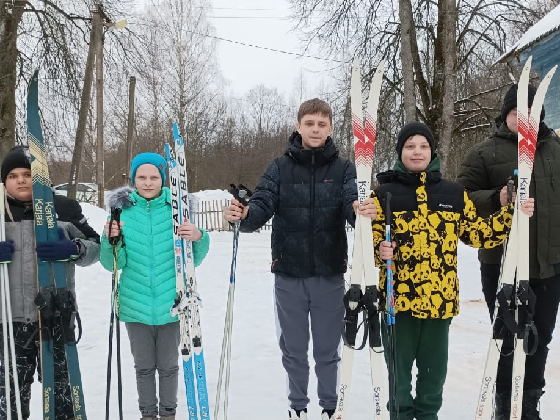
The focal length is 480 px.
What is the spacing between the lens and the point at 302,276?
8.53 ft

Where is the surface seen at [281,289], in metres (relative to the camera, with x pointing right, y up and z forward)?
(0.01, -0.45, 2.67)

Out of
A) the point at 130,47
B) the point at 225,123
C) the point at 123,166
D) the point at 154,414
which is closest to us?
the point at 154,414

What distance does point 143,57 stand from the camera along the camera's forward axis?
15.7m

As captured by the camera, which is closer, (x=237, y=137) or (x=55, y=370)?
(x=55, y=370)

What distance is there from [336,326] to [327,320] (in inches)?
2.8

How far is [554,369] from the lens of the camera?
11.7 feet

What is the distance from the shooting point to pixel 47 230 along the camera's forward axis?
8.17ft

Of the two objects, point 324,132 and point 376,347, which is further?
point 324,132

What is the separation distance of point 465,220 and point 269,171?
1.11 meters

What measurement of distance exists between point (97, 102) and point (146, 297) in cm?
1285

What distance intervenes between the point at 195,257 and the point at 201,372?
0.62 m

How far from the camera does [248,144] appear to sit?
3649 centimetres

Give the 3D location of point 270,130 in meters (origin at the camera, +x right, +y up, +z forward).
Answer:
(-0.73, 6.30, 39.02)

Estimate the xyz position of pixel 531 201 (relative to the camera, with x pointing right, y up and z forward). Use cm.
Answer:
(125, 4, 232)

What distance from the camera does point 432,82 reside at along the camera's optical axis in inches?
519

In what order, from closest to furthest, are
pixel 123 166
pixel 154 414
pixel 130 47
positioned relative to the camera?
pixel 154 414, pixel 130 47, pixel 123 166

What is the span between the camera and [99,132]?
14.3m

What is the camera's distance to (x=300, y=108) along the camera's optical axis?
2.68 metres

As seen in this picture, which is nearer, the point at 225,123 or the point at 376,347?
the point at 376,347

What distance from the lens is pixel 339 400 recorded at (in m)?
2.24

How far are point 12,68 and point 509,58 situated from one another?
11.8 metres

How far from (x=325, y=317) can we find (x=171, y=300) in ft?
2.76
